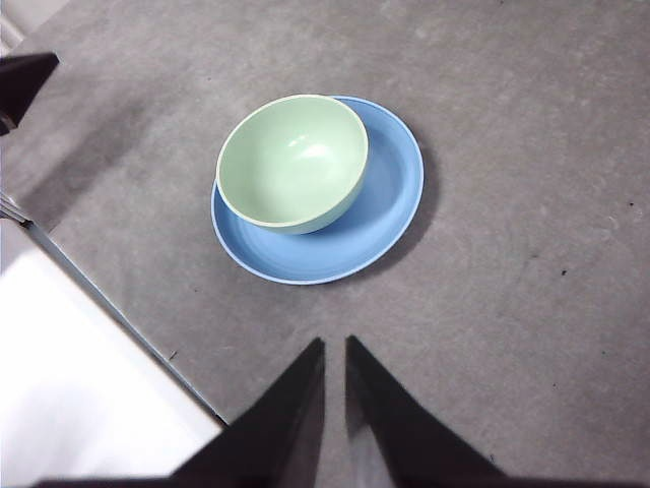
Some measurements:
Operator: please estimate depth for the blue plate at (391, 188)
1: 0.730 metres
2: 0.417 metres
Robot: 2
Operator: Distance between the green bowl at (293, 164) and the blue plate at (391, 188) please
1: 0.061 metres
2: 0.101 metres
Robot: 2
Operator: Looking at this photo, is the spot at pixel (551, 212) or the green bowl at (293, 164) farther from where the picture was taken?
1: the green bowl at (293, 164)
2: the spot at pixel (551, 212)
Robot: 1
Operator: Which one is closer to the lens, the spot at pixel (159, 93) or the spot at pixel (100, 452), in this image?
1: the spot at pixel (159, 93)
2: the spot at pixel (100, 452)
Robot: 2
Operator: Compare the depth of the spot at pixel (351, 411) and the spot at pixel (542, 200). Which is farther?
1: the spot at pixel (542, 200)
2: the spot at pixel (351, 411)
Robot: 1
Operator: What distance is the spot at pixel (326, 284) from the camera at?
1: 0.055 metres
2: 0.206 metres
3: 0.398 metres
4: 0.106 metres
Robot: 3
